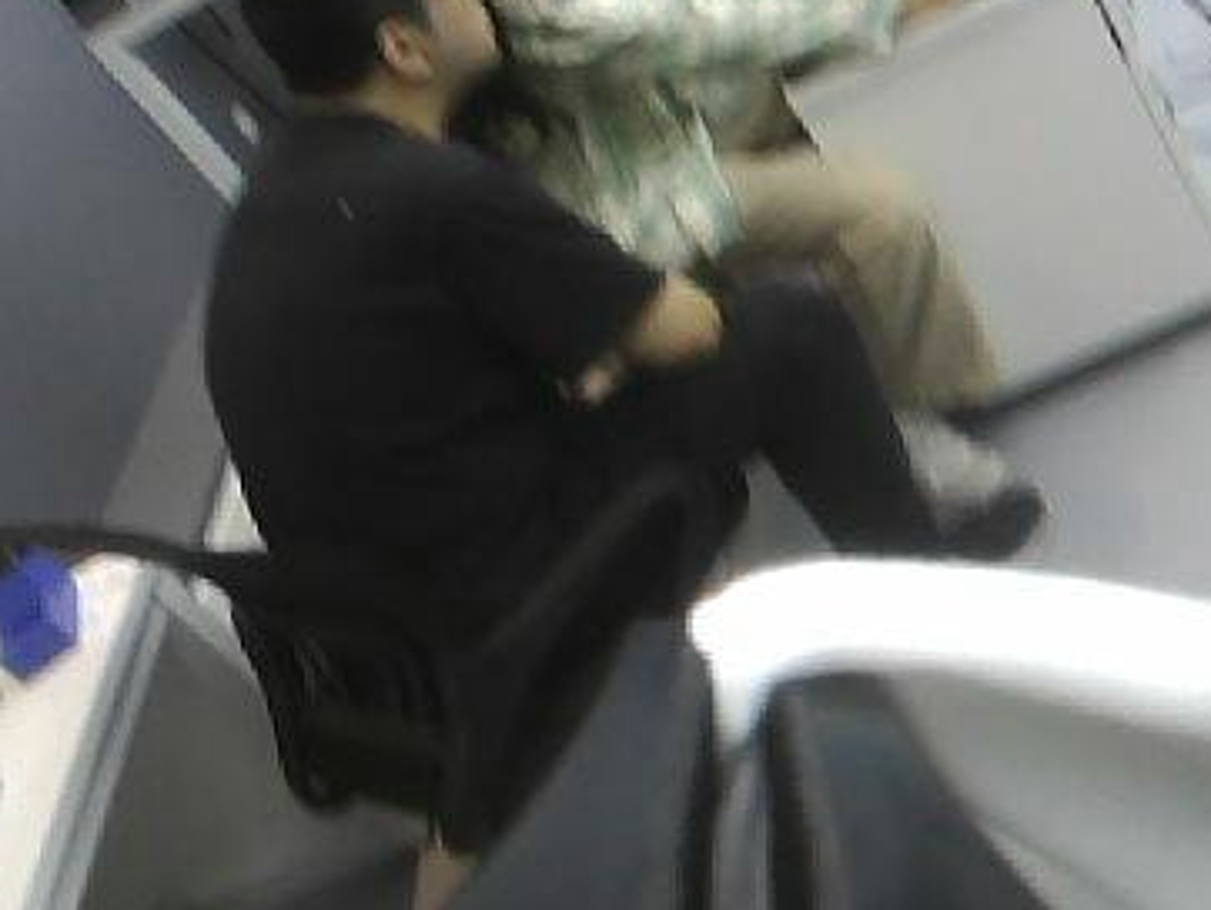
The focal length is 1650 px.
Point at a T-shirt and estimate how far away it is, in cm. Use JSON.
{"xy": [409, 302], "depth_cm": 160.2}
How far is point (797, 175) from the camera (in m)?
2.185
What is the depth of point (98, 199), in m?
4.015
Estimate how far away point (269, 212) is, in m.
1.669
